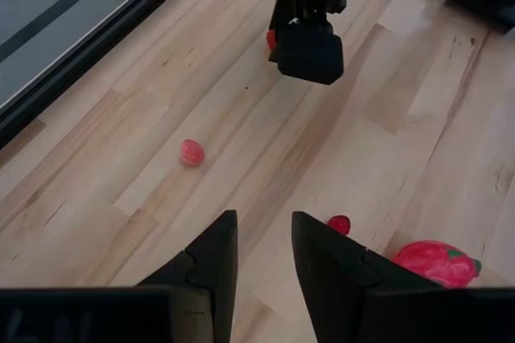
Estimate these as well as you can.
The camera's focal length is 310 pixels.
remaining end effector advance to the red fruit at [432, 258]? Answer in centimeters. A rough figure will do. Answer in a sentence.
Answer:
In the gripper's forward direction, the gap from the tips to the red fruit at [432, 258] measures 13 centimeters.
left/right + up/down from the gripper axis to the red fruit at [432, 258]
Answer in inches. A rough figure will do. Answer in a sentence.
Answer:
To line the gripper up with the red fruit at [432, 258] in its own frame, it should move 6 inches to the right and 4 inches down.
